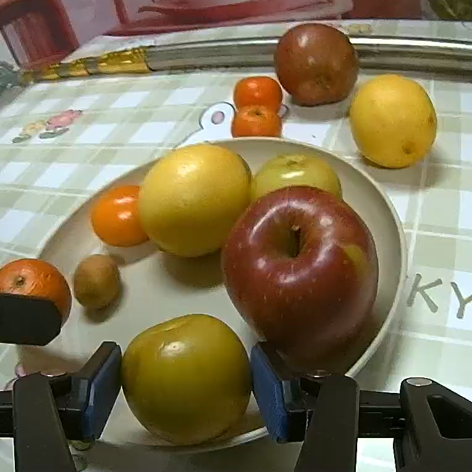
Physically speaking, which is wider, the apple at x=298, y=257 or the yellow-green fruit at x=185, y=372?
The apple.

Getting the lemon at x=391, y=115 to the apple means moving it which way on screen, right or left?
Left.

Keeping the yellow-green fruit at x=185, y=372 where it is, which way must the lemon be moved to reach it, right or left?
Left.

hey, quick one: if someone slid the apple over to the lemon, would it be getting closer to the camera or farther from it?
Farther.

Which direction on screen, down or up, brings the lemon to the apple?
Down.

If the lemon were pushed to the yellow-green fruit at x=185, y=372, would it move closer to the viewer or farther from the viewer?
Closer.

